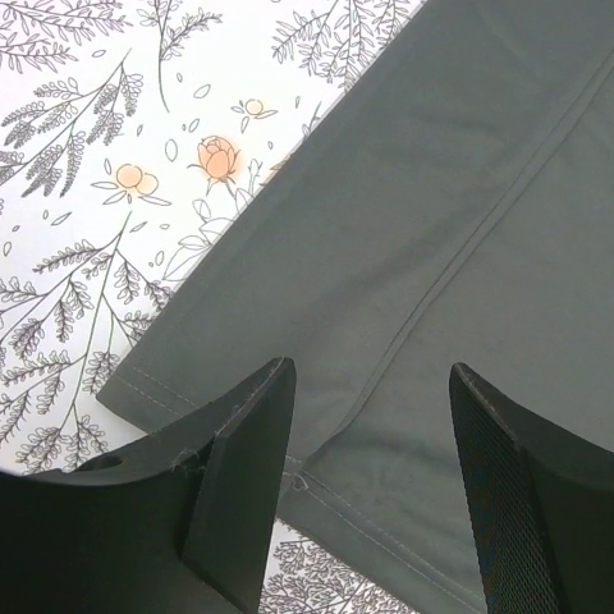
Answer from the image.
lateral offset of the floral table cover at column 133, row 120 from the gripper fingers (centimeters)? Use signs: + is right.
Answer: -10.4
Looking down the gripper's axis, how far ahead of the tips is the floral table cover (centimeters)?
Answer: 12.1
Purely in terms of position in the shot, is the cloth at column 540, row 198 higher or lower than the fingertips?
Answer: higher
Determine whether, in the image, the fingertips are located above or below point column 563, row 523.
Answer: above
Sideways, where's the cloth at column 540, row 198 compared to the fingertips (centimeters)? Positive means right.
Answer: 9.0
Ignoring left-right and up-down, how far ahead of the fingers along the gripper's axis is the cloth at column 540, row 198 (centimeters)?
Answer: 13.6
